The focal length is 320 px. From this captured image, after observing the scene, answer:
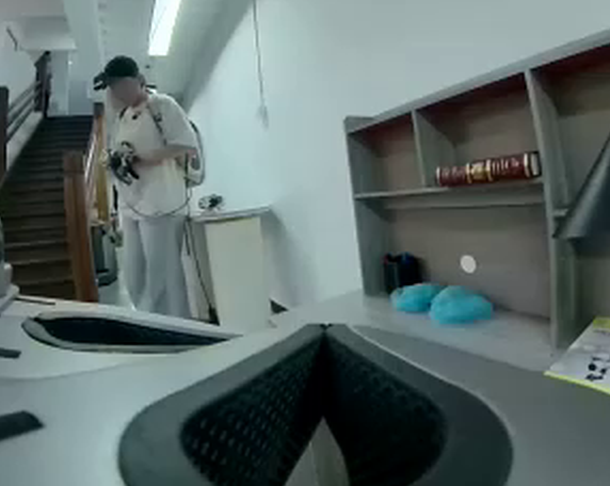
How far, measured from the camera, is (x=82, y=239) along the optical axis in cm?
221.2

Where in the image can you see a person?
(152, 180)

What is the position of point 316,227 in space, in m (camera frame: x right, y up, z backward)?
(0.056, 0.076, -1.574)

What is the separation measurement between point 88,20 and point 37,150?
5.510 feet

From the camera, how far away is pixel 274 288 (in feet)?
7.23

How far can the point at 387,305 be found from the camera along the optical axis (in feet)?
3.13

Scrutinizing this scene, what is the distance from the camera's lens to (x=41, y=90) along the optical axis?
302.2 centimetres

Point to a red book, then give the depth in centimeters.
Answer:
[487, 167], 55.6 centimeters

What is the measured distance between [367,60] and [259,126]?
3.645 ft

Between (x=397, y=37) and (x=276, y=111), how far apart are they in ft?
3.26

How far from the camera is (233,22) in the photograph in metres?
2.16

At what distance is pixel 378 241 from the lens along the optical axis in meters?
1.07

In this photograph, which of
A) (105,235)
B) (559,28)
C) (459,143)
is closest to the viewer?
(559,28)

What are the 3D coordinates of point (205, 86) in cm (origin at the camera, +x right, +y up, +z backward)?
(-106.4, 158.5, -302.2)

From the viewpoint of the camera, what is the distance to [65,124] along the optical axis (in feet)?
10.02

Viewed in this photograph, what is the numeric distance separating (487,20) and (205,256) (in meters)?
1.58

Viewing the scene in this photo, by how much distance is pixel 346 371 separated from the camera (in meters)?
0.10

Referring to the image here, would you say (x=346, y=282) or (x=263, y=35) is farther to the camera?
(x=263, y=35)
